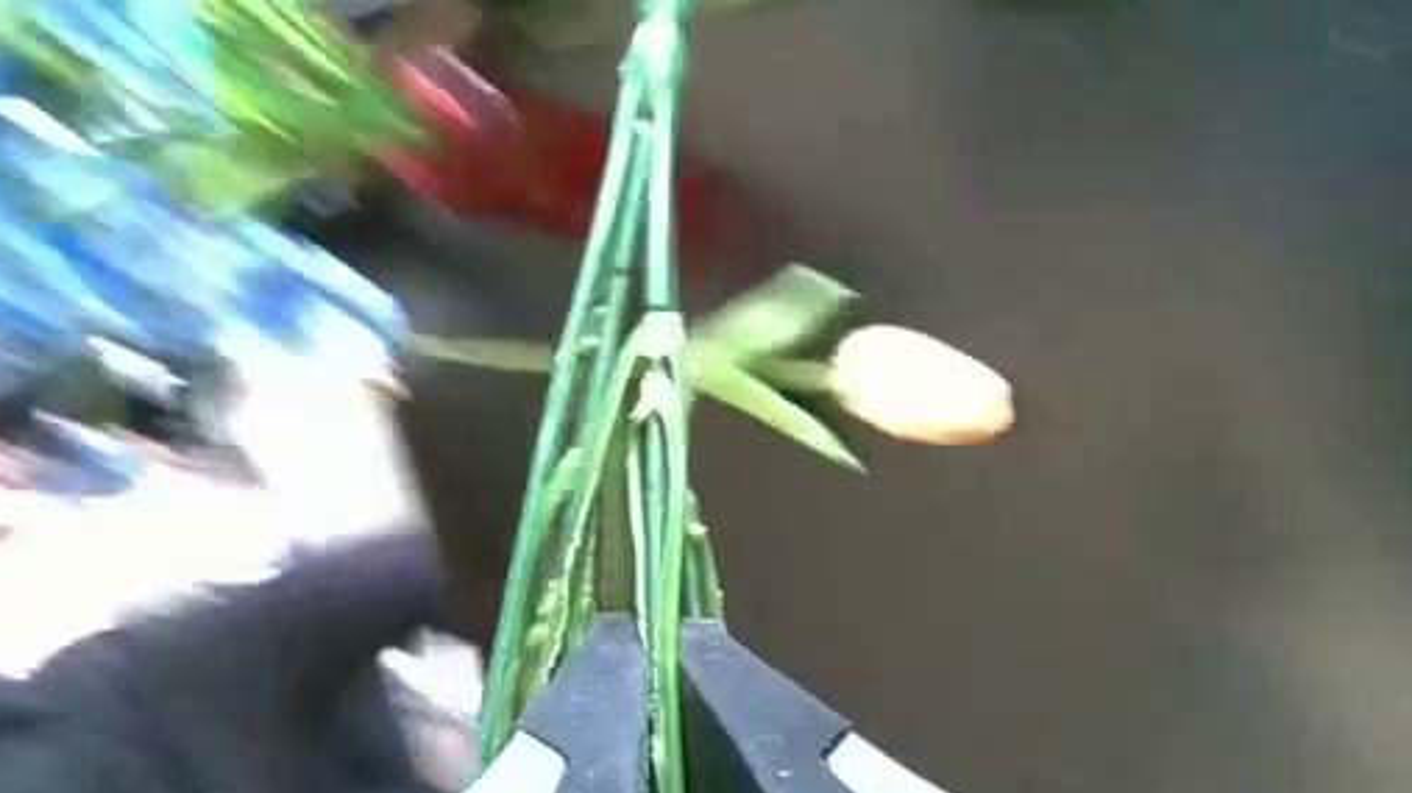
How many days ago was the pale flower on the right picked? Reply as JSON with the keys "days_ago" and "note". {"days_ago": null, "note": "The photo can't show when the flower was picked."}
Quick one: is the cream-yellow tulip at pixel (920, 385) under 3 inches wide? Yes
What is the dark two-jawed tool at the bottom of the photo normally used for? It is used for gripping and holding things.
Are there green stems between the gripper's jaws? Yes, there are.
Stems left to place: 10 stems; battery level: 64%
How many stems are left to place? 10 stems
